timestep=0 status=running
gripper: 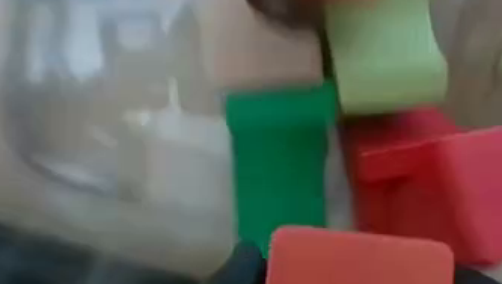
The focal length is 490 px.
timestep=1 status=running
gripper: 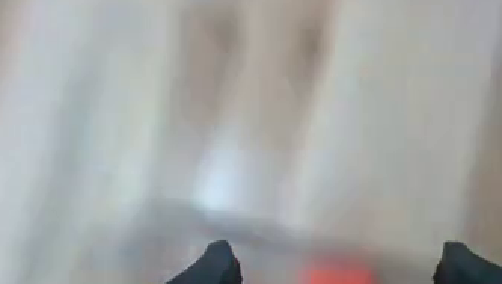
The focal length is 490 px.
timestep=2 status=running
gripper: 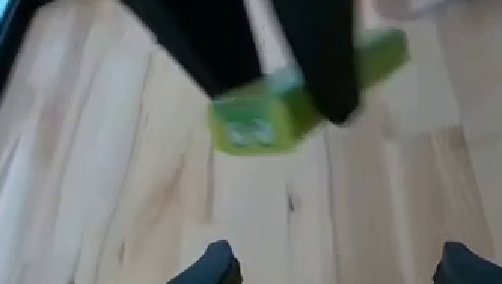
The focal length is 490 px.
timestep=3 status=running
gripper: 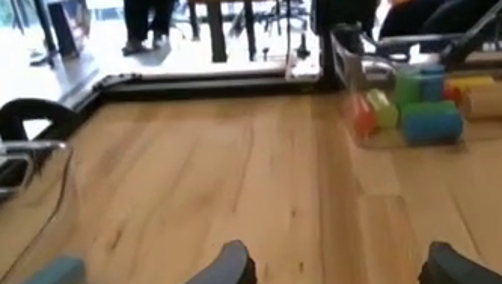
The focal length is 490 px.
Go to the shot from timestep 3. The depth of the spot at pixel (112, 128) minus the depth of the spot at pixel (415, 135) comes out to 13.5 cm.
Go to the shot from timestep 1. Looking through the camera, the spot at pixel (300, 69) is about 26.2 cm away.
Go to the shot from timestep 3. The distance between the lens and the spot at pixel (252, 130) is 63.1 cm.
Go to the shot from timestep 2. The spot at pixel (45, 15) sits 56.3 cm from the camera.
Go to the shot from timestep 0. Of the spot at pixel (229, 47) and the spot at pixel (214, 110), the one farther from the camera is the spot at pixel (214, 110).
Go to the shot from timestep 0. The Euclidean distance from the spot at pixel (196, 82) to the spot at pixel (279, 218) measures 5.5 cm.
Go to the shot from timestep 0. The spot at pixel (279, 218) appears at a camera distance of 13.8 cm.
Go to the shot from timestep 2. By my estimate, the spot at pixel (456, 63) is 29.1 cm from the camera.
